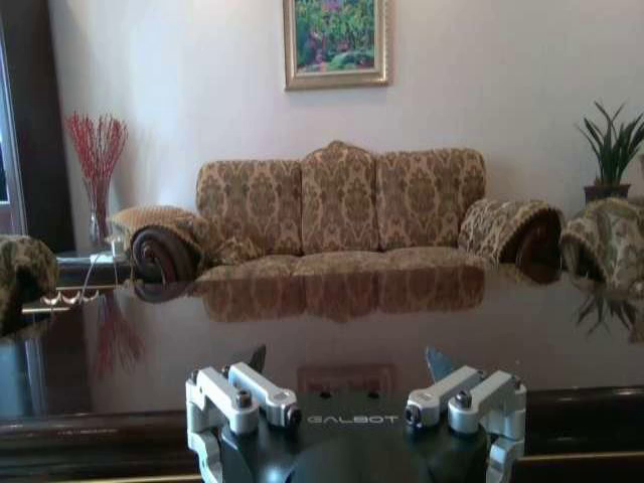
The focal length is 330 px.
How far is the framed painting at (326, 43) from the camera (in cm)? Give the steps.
True span ≈ 78.9 cm
Opposite edges: (285, 44), (388, 43)
Apparent span = sqrt((388 - 285)^2 + (44 - 43)^2) = 103 px
Distance from the camera = focal length * true span / apparent span = 330 * 78.9 / 103 = 252.8 cm
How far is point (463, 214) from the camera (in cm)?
224.8
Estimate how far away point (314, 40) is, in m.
2.53
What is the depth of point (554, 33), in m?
2.50
